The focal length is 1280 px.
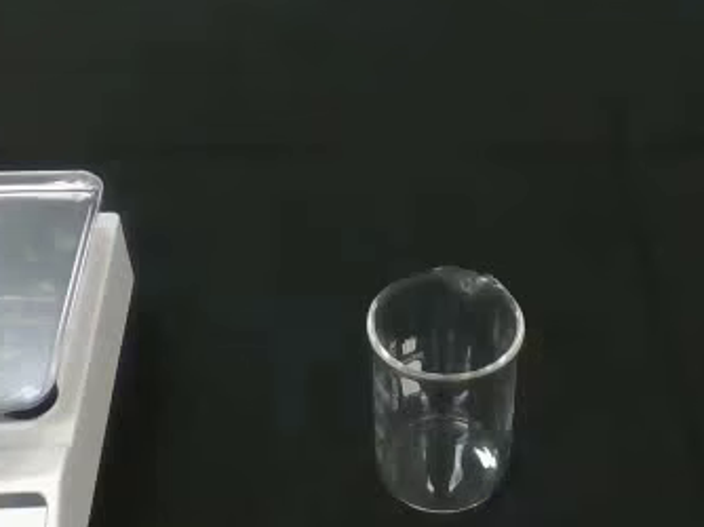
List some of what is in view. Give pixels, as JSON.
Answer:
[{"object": "beaker", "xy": [447, 393]}]

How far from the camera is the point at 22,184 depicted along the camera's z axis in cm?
66.9

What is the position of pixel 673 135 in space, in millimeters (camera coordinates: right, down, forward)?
(204, -81, 806)

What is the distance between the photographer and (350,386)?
660mm

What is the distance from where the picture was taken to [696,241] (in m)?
0.73

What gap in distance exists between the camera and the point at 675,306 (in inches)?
27.33

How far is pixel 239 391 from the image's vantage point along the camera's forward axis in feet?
2.17

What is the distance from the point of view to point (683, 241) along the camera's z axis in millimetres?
733

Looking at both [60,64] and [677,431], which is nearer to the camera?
[677,431]

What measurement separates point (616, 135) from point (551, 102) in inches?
2.07

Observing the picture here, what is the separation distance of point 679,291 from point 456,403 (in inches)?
8.07

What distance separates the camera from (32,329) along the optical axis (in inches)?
23.58

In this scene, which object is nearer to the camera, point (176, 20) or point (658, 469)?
point (658, 469)

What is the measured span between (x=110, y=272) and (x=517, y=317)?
0.710 ft

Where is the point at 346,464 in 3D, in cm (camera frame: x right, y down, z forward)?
(-0.2, 9.6, 62.4)

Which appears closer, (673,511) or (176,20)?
(673,511)

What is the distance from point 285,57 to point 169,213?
17.2 centimetres

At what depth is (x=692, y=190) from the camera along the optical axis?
76.6cm
